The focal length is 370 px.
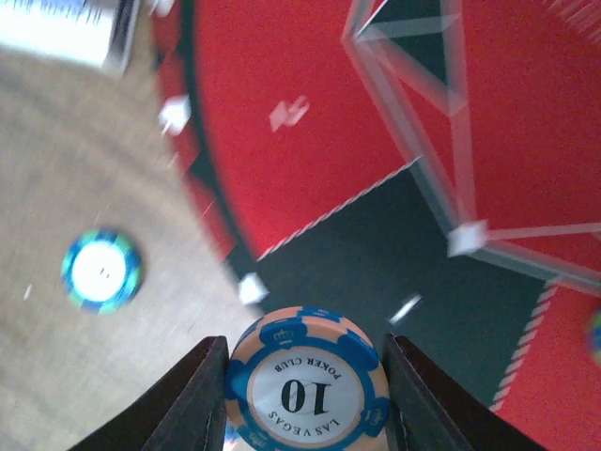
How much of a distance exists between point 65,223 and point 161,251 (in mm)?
55

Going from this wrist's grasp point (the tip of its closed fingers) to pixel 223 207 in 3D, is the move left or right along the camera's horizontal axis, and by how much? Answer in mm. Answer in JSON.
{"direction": "left", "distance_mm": 39}

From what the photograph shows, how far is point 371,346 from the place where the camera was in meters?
0.086

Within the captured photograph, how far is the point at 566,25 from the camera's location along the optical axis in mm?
166

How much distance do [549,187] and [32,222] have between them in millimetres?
261

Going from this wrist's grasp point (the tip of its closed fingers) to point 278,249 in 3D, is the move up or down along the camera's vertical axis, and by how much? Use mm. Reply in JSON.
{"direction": "up", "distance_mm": 23}

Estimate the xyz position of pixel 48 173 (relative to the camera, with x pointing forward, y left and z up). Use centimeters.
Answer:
(19.0, 13.1, 2.7)

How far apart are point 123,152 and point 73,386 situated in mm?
130

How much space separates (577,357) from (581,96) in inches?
4.85

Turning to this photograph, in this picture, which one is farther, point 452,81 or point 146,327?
point 146,327

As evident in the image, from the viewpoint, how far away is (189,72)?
0.179 meters

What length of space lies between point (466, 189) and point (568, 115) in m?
0.057

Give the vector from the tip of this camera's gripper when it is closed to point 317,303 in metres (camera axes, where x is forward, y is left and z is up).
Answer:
(0.087, -0.008, -0.004)

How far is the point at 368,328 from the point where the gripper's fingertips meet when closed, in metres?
0.093

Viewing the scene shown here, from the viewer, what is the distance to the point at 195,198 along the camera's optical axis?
0.603 ft

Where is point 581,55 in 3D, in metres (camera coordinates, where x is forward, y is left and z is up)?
(0.166, -0.129, 0.077)

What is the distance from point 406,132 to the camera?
0.174 metres

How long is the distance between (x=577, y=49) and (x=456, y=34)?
0.179 feet

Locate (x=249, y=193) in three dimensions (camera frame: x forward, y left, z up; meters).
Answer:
(0.181, 0.024, 0.016)

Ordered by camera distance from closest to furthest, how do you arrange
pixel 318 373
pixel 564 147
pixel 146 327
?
pixel 318 373, pixel 564 147, pixel 146 327

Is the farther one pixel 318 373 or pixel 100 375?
pixel 100 375

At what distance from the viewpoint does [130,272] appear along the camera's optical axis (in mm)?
184

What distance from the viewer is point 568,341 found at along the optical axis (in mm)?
174

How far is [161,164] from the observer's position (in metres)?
0.186

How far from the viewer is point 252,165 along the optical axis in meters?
0.180

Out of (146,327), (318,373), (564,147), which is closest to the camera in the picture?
(318,373)

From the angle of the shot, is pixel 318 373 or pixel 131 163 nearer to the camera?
pixel 318 373
